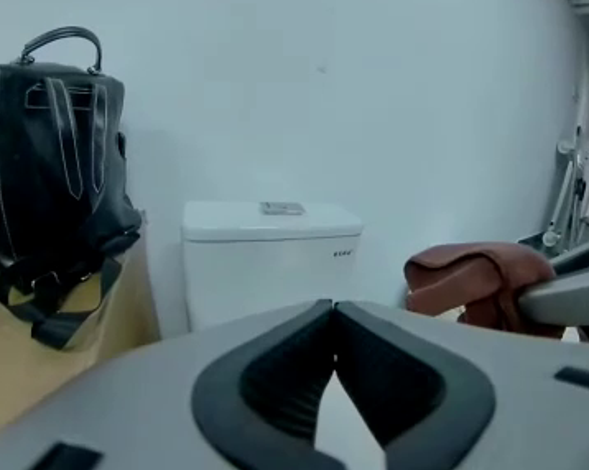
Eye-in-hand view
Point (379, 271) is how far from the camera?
Somewhere near 91.9 centimeters.
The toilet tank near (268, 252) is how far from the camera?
Somewhere near 45.6 centimeters.
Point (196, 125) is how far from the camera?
Somewhere near 50.3 centimeters.
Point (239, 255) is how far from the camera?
Somewhere near 44.0 centimeters.
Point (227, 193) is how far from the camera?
Somewhere near 59.5 centimeters.
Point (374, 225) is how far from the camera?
Somewhere near 80.6 centimeters.
